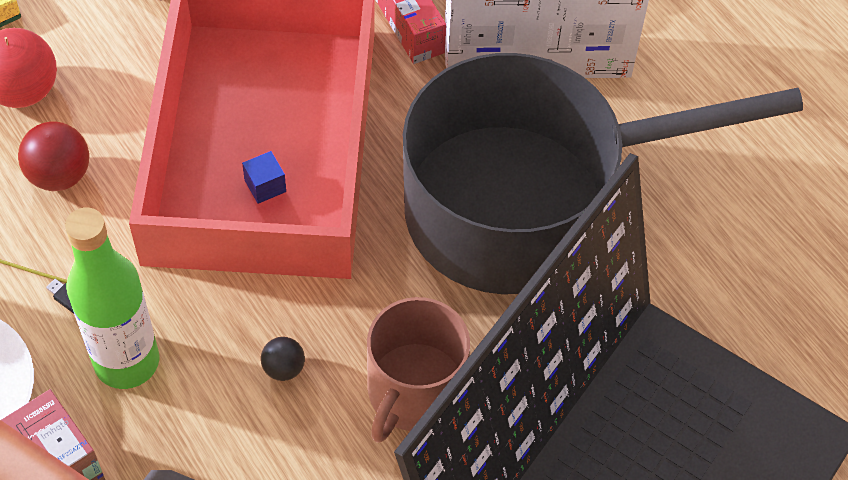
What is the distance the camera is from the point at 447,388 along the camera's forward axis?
3.775 feet

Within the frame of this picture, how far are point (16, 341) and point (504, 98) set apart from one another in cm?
51.5

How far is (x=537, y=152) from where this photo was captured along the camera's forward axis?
1517 mm

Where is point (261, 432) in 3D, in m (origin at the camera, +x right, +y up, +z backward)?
(-0.144, -0.171, -1.355)

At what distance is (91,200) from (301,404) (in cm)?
30.2

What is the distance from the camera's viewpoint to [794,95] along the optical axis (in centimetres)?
138.6

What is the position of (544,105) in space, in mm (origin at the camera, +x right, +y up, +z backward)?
(118, 131, -1490)

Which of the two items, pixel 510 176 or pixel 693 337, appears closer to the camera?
pixel 693 337

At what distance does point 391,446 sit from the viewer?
135.1 cm

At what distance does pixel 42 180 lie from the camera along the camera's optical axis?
1.443 m

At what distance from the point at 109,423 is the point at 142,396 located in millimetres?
38

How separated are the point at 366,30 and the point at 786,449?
0.564 m

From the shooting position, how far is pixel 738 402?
1.368m

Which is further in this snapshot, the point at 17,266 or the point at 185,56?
the point at 185,56

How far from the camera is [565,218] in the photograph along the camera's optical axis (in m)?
1.477

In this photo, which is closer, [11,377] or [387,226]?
[11,377]

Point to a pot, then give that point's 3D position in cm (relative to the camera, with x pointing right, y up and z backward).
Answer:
(524, 160), at (9.9, 7.9, -151.2)

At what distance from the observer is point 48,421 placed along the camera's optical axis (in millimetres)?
1268

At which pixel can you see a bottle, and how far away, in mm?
(109, 305), 1253 mm
